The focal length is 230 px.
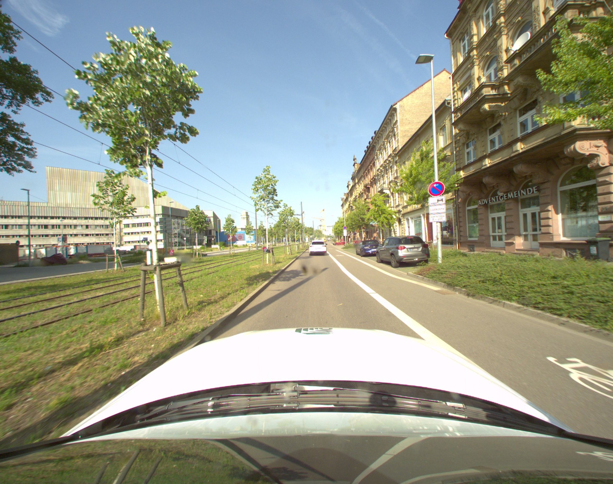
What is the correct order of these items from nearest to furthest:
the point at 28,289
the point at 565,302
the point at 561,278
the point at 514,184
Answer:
the point at 565,302 < the point at 561,278 < the point at 28,289 < the point at 514,184

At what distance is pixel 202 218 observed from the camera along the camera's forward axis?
24206 mm

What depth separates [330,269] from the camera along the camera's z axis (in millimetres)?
11994

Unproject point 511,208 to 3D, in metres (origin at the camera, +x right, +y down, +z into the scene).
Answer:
(11.64, -1.85, 13.27)

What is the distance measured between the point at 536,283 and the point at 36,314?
1174 cm

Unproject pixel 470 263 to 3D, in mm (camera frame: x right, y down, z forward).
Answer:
(5008, 704, 7195)

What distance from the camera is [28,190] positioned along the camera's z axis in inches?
1048

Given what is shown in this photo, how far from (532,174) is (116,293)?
757 inches

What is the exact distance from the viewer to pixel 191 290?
7820mm

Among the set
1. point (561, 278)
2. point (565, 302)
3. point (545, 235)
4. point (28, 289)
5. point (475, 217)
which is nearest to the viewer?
point (565, 302)

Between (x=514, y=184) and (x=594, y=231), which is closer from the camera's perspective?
(x=594, y=231)

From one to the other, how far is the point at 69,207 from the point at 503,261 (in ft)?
353

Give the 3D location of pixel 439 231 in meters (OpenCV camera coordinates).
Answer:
(12.44, -0.86, 22.23)

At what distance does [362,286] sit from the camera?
7.52 meters

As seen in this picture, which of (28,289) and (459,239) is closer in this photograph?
(28,289)

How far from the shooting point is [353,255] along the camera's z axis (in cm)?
1995

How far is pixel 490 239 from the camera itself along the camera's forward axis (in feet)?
50.4

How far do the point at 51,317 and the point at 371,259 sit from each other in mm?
14956

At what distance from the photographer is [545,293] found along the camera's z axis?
455 centimetres

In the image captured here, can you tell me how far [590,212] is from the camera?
9.80 meters

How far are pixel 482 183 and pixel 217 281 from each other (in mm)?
17390

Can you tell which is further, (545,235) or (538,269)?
(545,235)

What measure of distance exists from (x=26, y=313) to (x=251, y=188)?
10.6 metres
